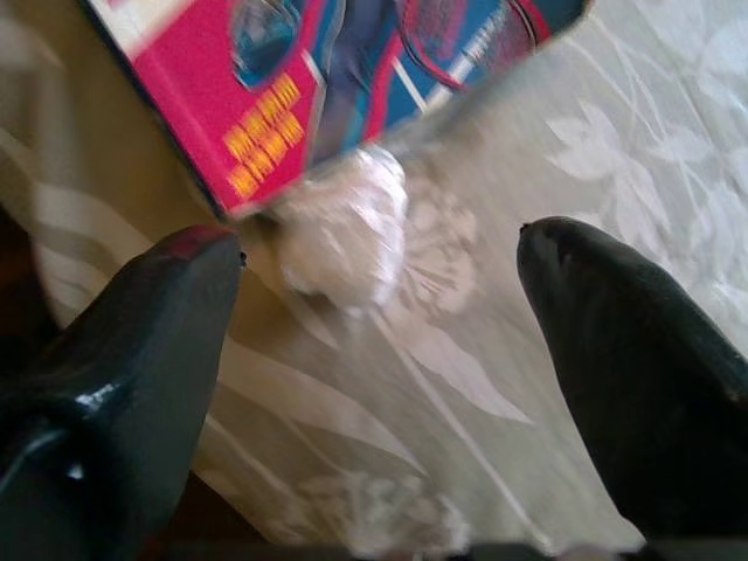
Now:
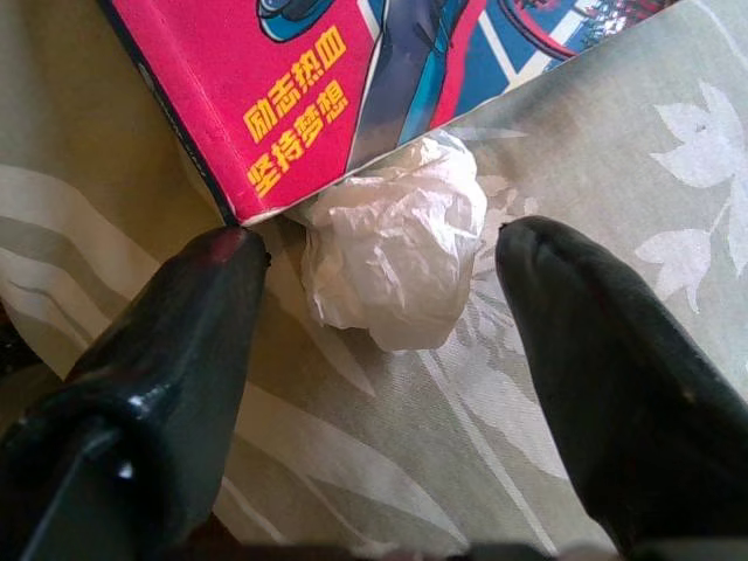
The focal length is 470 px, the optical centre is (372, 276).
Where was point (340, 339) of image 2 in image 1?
[307, 303]
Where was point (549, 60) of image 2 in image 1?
[451, 92]
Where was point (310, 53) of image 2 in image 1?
[272, 95]
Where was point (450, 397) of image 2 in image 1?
[398, 349]
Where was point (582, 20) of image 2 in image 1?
[471, 60]
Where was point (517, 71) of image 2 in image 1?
[426, 102]
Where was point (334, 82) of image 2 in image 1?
[292, 115]
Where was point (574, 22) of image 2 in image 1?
[465, 62]
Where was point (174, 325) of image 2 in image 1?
on the gripper
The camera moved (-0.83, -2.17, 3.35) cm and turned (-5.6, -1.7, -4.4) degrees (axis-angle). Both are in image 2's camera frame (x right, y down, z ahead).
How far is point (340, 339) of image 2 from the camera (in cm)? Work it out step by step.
Same point in image 1: (307, 303)
Lens distortion: small
Without the rotation = (307, 303) rotated by (5.6, 1.7, 4.4) degrees = (321, 253)
Parallax in y = 253 - 339 = -86 px
Pixels from centre = 253 - 276 = -23 px
Depth = (focal length · move down - pixels from centre · move ahead) / parallax = (470 · (-2.17) - (-23) · 3.35) / (-86) = (-1019.9 - (-77.05)) / (-86) = -942.85 / (-86) = 11.0 cm
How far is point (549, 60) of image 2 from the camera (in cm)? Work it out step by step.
Same point in image 1: (451, 92)
Lens distortion: small
Without the rotation = (451, 92) rotated by (5.6, 1.7, 4.4) degrees = (486, 43)
Parallax in x = 486 - 549 = -63 px
Pixels from centre = 486 - 372 = 114 px
Depth = (focal length · move right - pixels from centre · move ahead) / parallax = (470 · (-0.83) - 114 · 3.35) / (-63) = (-390.1 - 381.9) / (-63) = -772 / (-63) = 12.3 cm
